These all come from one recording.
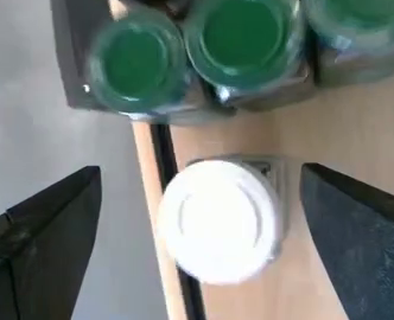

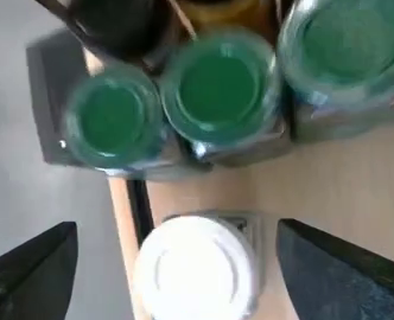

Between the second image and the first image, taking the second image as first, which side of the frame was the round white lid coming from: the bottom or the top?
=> The bottom
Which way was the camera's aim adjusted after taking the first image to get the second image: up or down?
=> Up
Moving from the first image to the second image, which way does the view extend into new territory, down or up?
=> Up
